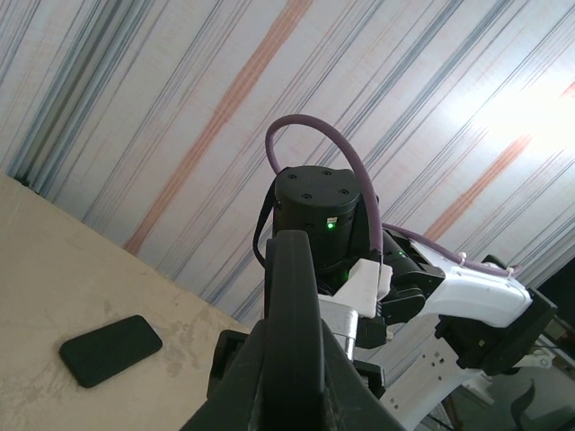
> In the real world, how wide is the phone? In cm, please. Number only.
7.2
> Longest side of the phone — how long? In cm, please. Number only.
14.4
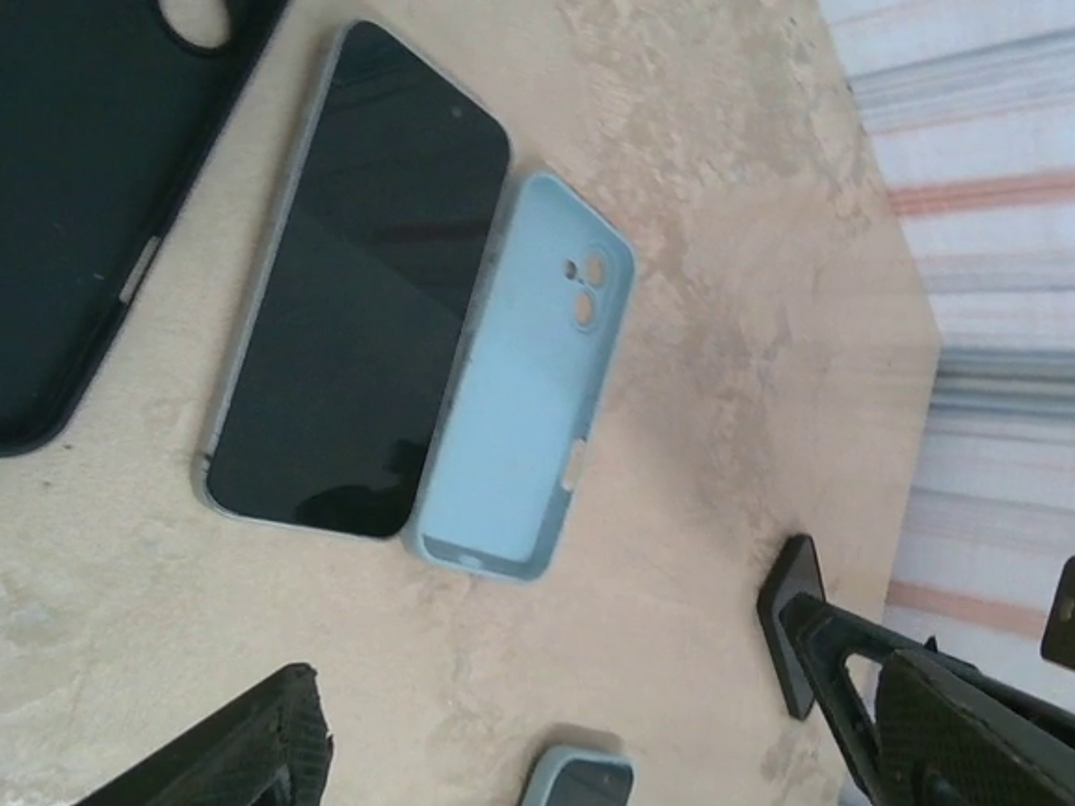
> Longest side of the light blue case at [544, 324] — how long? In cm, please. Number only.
15.4
